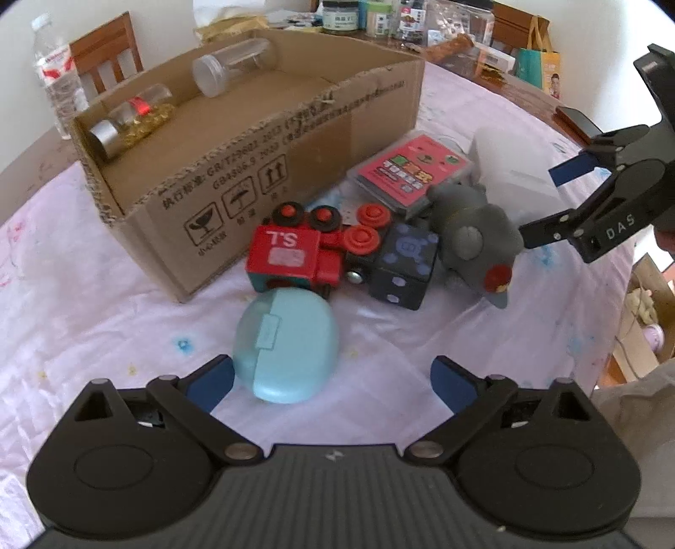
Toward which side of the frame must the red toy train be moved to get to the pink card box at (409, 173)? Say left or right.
right
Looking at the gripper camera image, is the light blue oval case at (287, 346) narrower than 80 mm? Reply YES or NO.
YES
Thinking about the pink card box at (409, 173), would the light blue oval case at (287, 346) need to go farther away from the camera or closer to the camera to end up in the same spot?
farther
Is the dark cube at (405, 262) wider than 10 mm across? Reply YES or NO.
YES
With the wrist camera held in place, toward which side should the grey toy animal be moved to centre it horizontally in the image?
left
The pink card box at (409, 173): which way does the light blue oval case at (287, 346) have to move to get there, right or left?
right
